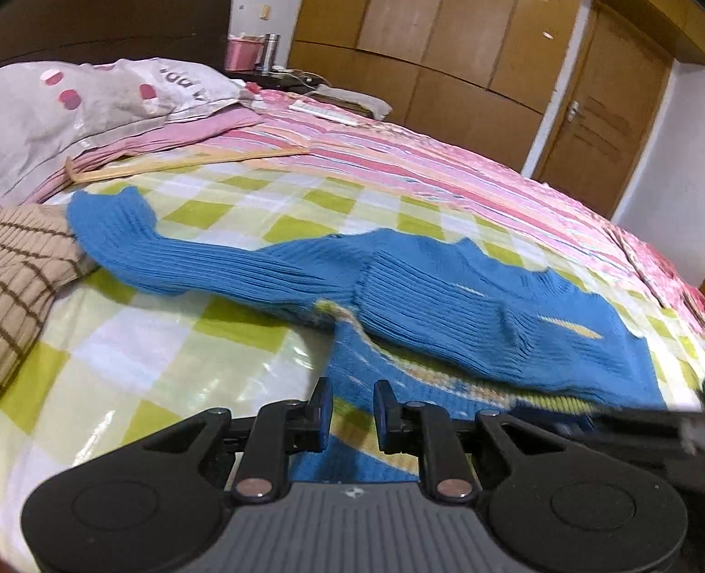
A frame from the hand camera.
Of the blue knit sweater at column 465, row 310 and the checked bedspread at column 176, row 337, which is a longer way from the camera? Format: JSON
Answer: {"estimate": "blue knit sweater"}
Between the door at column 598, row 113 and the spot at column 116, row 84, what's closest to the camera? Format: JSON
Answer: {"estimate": "spot at column 116, row 84"}
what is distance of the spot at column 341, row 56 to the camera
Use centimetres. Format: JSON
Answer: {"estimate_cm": 177}
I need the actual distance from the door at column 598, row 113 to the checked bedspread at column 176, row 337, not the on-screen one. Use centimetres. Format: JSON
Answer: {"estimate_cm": 305}
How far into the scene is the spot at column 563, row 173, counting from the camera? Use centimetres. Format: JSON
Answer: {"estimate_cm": 228}
